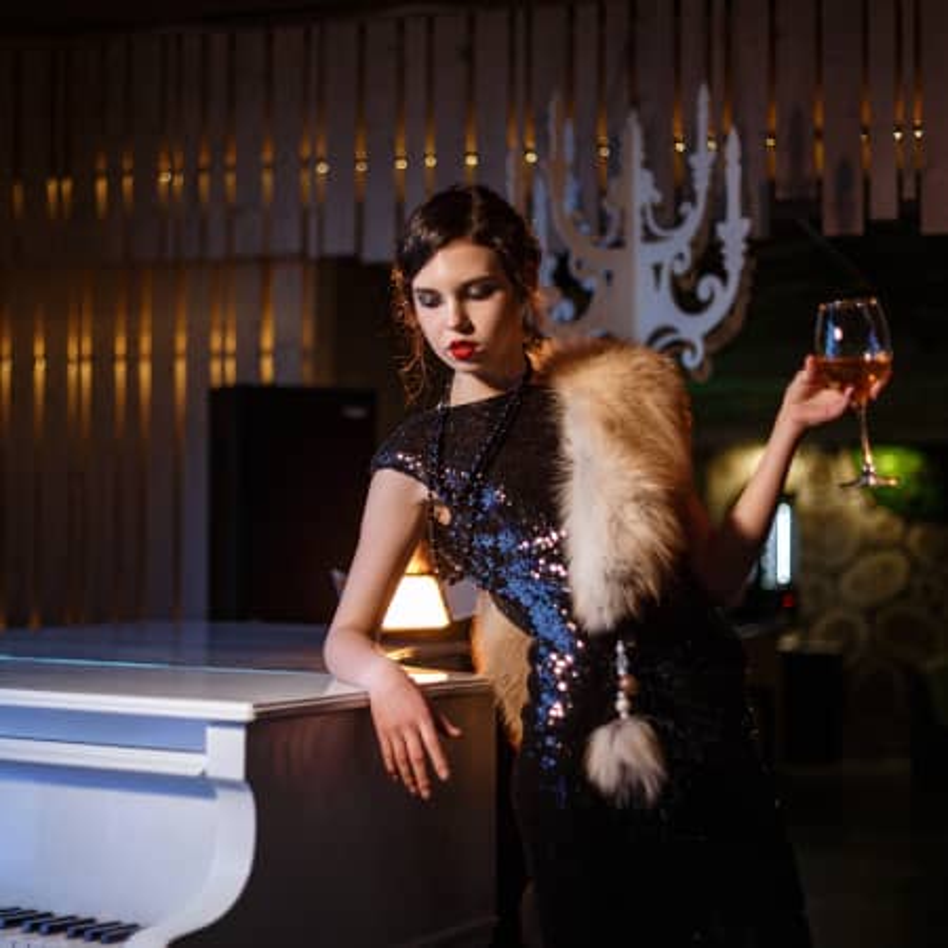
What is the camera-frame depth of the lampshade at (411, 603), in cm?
349.0
